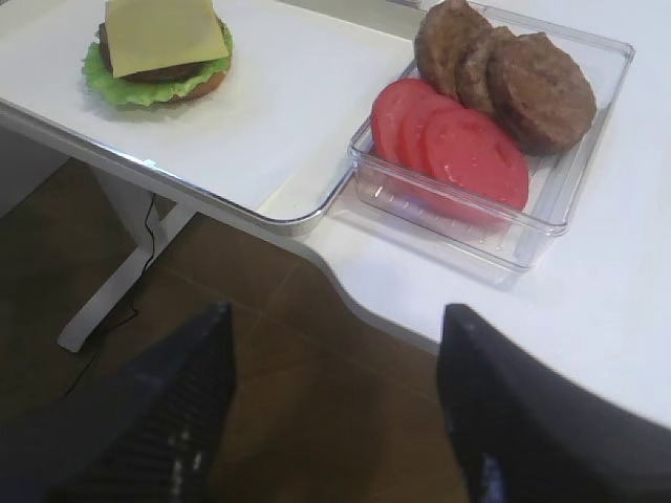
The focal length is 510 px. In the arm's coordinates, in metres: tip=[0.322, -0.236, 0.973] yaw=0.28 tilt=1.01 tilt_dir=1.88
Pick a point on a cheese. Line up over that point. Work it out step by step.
Cheese: at (152, 34)
Where the gripper would land: (345, 478)
Gap right in the image ≈ -0.142 m
Gap up in the image ≈ 0.299 m
Image right, in the arm's axes = (cos(yaw), sin(yaw)) = (cos(0.28), sin(0.28)) = (0.961, 0.276)
Image up, in the arm's axes = (-sin(yaw), cos(yaw)) = (-0.276, 0.961)
Move = gap right · image right + gap up · image up = -0.142 · (0.961, 0.276) + 0.299 · (-0.276, 0.961) = (-0.219, 0.248) m
New position = tip + move = (0.322, -0.236) + (-0.219, 0.248) = (0.103, 0.012) m
Length of the move = √((-0.219)² + 0.248²) = 0.331 m
Already lined up (within 0.02 m)? 0.331 ≥ 0.02, so no
